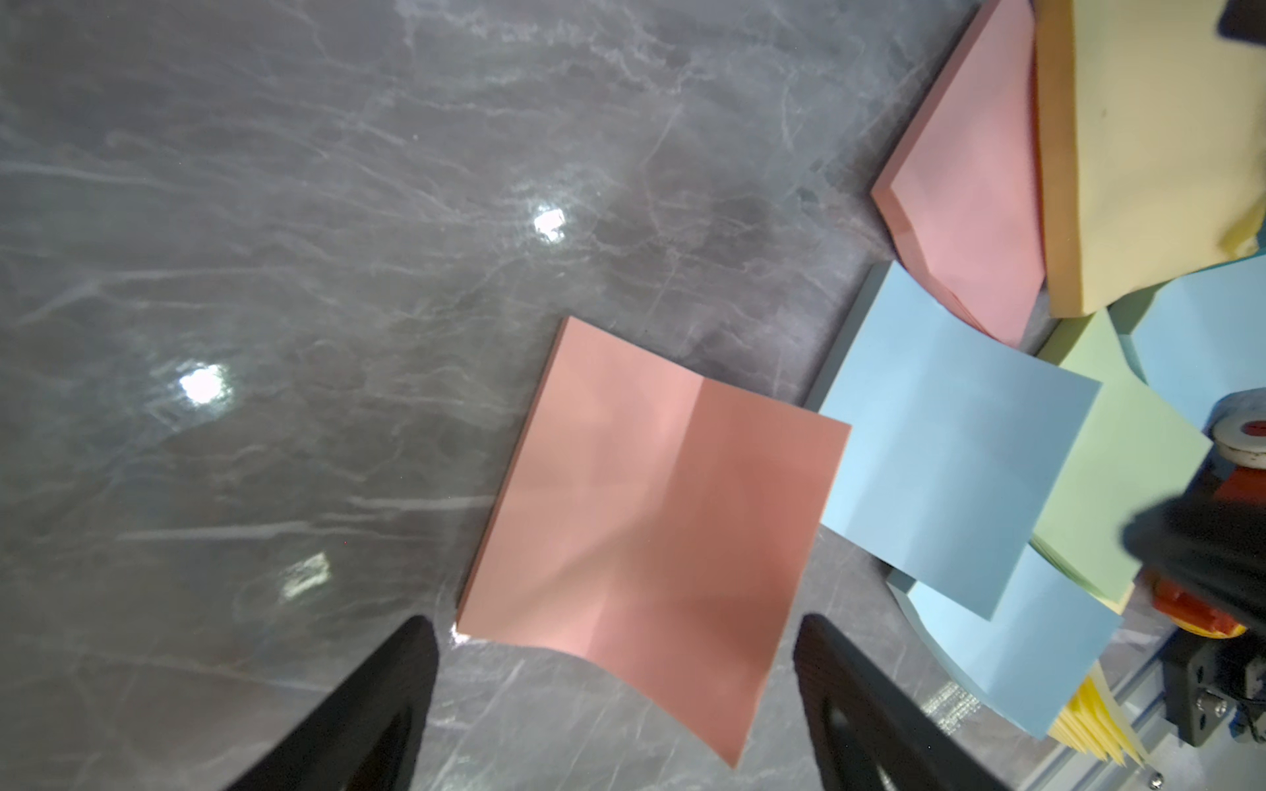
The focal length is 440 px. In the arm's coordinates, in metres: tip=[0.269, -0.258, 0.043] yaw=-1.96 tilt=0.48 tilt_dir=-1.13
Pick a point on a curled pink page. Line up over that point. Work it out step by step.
Curled pink page: at (648, 539)
Where the gripper would land: (590, 582)
Error right in the image ≈ 0.015 m
Error up in the image ≈ 0.011 m
Image right, in the arm's axes = (cos(yaw), sin(yaw)) = (cos(-1.96), sin(-1.96)) = (-0.379, -0.925)
Image up, in the arm's axes = (-sin(yaw), cos(yaw)) = (0.925, -0.379)
Move = error right × image right + error up × image up = 0.015 × (-0.379, -0.925) + 0.011 × (0.925, -0.379) = (0.004, -0.018) m
Target = tip + move = (0.269, -0.258) + (0.004, -0.018) = (0.273, -0.276) m
Length of the move = √(0.004² + (-0.018)²) = 0.018 m
Lined up to begin with (within 0.02 m)? 0.018 < 0.02, so yes
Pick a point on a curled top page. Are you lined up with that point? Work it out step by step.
Curled top page: at (964, 416)
Where the gripper would land: (590, 582)
Error right in the image ≈ 0.124 m
Error up in the image ≈ 0.036 m
Image right, in the arm's axes = (cos(yaw), sin(yaw)) = (cos(-1.96), sin(-1.96)) = (-0.379, -0.925)
Image up, in the arm's axes = (-sin(yaw), cos(yaw)) = (0.925, -0.379)
Move = error right × image right + error up × image up = 0.124 × (-0.379, -0.925) + 0.036 × (0.925, -0.379) = (-0.014, -0.128) m
Target = tip + move = (0.269, -0.258) + (-0.014, -0.128) = (0.255, -0.386) m
Length of the move = √((-0.014)² + (-0.128)²) = 0.129 m
Lined up (within 0.02 m)? 0.129 ≥ 0.02, so no
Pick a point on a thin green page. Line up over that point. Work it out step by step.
Thin green page: at (1136, 454)
Where the gripper would land: (590, 582)
Error right in the image ≈ 0.221 m
Error up in the image ≈ 0.015 m
Image right, in the arm's axes = (cos(yaw), sin(yaw)) = (cos(-1.96), sin(-1.96)) = (-0.379, -0.925)
Image up, in the arm's axes = (-sin(yaw), cos(yaw)) = (0.925, -0.379)
Move = error right × image right + error up × image up = 0.221 × (-0.379, -0.925) + 0.015 × (0.925, -0.379) = (-0.070, -0.210) m
Target = tip + move = (0.269, -0.258) + (-0.070, -0.210) = (0.199, -0.468) m
Length of the move = √((-0.070)² + (-0.210)²) = 0.221 m
Lined up to begin with (within 0.02 m)? 0.221 ≥ 0.02, so no
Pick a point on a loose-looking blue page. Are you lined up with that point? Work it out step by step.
Loose-looking blue page: at (1022, 657)
Where the gripper would land: (590, 582)
Error right in the image ≈ 0.162 m
Error up in the image ≈ -0.052 m
Image right, in the arm's axes = (cos(yaw), sin(yaw)) = (cos(-1.96), sin(-1.96)) = (-0.379, -0.925)
Image up, in the arm's axes = (-sin(yaw), cos(yaw)) = (0.925, -0.379)
Move = error right × image right + error up × image up = 0.162 × (-0.379, -0.925) + (-0.052) × (0.925, -0.379) = (-0.109, -0.130) m
Target = tip + move = (0.269, -0.258) + (-0.109, -0.130) = (0.160, -0.388) m
Length of the move = √((-0.109)² + (-0.130)²) = 0.170 m
Lined up (within 0.02 m)? 0.170 ≥ 0.02, so no
